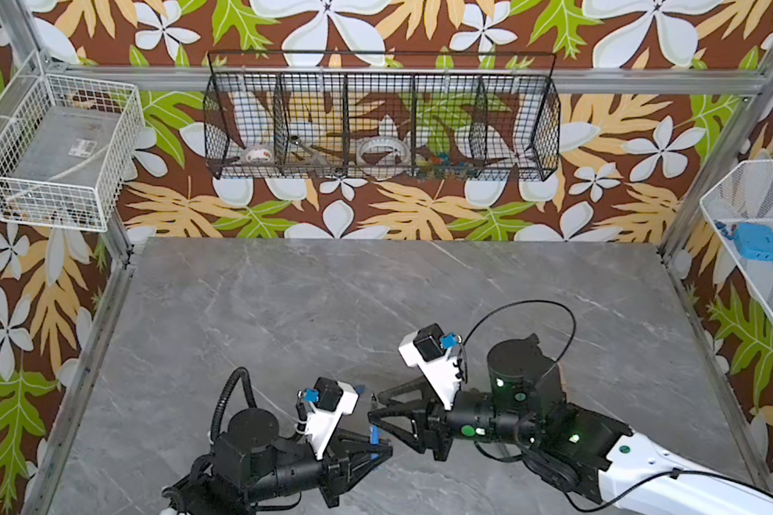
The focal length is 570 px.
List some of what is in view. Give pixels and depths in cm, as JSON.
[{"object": "black wire basket", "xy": [307, 116], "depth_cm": 101.7}, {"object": "blue object in basket", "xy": [754, 239], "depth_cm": 87.5}]
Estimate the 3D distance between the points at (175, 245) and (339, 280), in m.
0.377
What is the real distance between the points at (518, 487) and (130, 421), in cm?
65.6
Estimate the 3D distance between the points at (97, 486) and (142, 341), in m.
0.291
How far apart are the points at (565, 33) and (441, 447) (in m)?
0.685
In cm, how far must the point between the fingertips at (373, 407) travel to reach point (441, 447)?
11.0
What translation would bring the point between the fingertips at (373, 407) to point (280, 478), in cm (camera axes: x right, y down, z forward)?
-11.1, 7.7, -3.9
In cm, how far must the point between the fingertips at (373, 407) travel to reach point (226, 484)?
19.6
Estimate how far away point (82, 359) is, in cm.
111.4
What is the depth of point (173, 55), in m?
0.936
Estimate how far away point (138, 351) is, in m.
1.070
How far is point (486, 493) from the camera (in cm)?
90.0
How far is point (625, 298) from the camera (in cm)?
114.9
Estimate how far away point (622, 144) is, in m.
1.069
